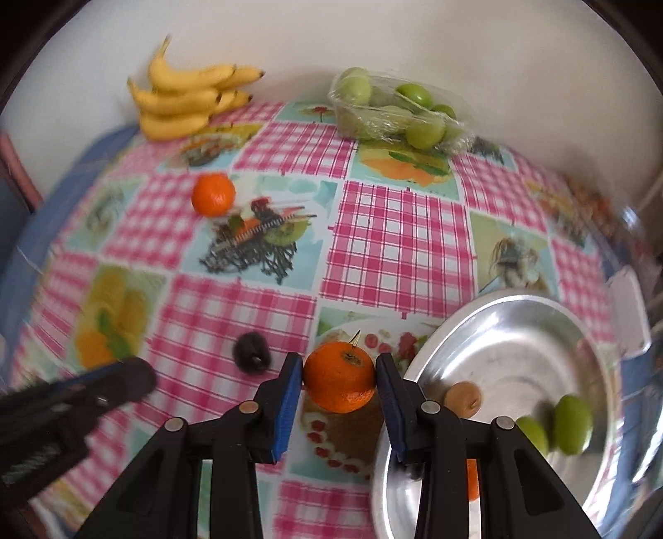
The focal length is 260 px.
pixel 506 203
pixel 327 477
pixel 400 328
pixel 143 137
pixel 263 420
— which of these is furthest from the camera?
pixel 143 137

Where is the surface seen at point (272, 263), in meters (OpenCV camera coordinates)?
(-0.048, -0.022, 0.189)

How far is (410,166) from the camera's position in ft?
0.80

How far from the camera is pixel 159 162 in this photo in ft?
0.82

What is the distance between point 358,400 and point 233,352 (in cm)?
7.9

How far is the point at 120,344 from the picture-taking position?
152 millimetres

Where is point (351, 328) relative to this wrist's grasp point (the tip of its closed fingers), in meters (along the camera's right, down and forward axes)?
(0.009, -0.013, 0.040)

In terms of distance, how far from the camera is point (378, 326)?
0.17 meters

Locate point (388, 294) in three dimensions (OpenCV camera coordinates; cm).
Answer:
(3.8, 0.2, 18.1)

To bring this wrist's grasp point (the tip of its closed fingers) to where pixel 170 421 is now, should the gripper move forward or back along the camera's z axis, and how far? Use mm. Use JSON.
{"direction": "back", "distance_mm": 65}

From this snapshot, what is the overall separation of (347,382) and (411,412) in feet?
0.13

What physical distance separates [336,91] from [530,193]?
0.28 m

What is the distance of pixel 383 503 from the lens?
9.5cm

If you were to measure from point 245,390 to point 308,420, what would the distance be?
45 mm

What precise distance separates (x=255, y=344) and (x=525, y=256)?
0.26 metres

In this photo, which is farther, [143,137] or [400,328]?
[143,137]

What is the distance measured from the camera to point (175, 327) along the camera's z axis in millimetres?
163

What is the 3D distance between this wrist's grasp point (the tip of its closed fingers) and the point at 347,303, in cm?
5.6

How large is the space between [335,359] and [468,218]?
194mm

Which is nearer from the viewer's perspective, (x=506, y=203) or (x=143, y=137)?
(x=506, y=203)

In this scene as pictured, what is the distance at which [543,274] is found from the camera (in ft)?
0.64

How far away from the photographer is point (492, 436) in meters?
0.06

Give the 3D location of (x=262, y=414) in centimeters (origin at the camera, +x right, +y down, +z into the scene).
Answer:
(-2.5, 4.1, 7.6)

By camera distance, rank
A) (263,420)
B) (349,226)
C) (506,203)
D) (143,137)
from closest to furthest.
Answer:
(263,420) < (349,226) < (506,203) < (143,137)

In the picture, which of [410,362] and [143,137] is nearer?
[410,362]

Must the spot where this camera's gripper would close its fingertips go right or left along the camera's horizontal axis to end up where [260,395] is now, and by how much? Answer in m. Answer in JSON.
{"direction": "left", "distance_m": 0.029}

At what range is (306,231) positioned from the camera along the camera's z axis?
0.20 m
